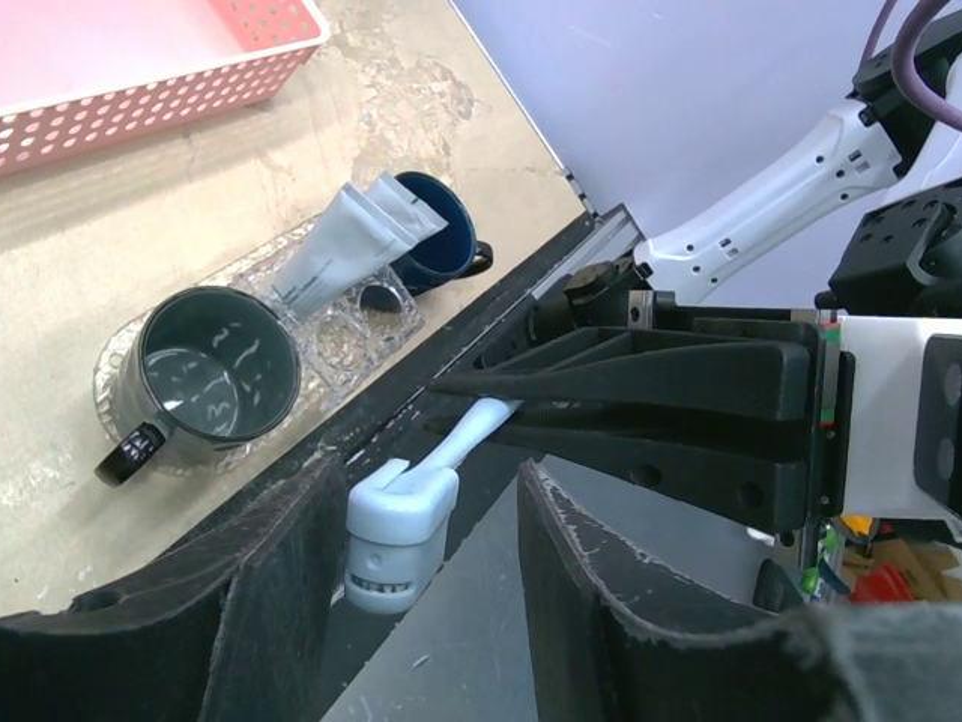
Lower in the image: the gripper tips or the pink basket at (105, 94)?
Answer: The gripper tips.
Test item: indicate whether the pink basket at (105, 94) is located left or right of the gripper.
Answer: left
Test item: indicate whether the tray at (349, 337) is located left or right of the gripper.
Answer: left
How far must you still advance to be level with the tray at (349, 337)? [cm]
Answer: 28.3
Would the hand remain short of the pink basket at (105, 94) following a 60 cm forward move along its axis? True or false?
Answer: False.
